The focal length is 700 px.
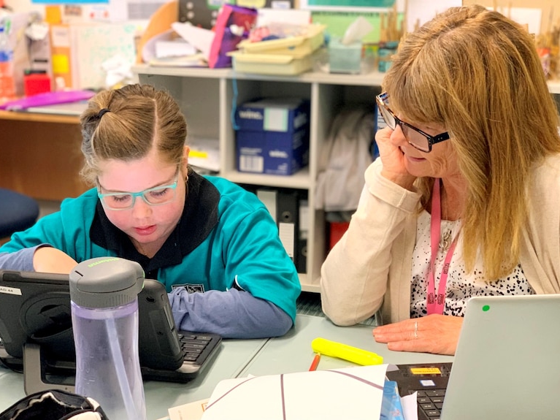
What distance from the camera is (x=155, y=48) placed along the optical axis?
2.80 m

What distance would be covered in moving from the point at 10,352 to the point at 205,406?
1.19 ft

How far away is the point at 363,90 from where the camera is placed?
2.96 metres

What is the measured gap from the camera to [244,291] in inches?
51.5

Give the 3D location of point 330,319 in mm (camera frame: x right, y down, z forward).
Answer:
(100, 217, 1379)

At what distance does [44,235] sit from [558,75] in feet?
6.06

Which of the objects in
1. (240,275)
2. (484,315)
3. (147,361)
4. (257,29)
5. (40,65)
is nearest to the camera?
(484,315)

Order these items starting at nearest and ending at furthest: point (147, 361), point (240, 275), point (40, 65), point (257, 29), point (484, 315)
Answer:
point (484, 315) < point (147, 361) < point (240, 275) < point (257, 29) < point (40, 65)

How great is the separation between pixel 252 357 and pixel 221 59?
165cm

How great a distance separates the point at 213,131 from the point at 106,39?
2.43ft

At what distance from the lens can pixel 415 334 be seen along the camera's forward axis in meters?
1.26

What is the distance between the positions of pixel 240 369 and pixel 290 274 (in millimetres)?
251

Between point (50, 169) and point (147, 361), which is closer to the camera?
point (147, 361)

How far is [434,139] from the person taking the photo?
127 cm

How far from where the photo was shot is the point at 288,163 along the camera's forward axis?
8.91ft

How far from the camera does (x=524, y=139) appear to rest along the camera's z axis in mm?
1273

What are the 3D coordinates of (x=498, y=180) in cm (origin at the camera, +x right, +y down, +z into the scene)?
(40, -5, 128)

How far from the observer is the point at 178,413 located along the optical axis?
3.40ft

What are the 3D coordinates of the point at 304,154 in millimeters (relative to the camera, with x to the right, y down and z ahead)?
(102, -228, 2865)

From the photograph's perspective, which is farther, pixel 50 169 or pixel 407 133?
pixel 50 169

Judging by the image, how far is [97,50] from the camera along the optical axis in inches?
133

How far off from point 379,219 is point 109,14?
2.41 meters

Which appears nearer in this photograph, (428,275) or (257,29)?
(428,275)
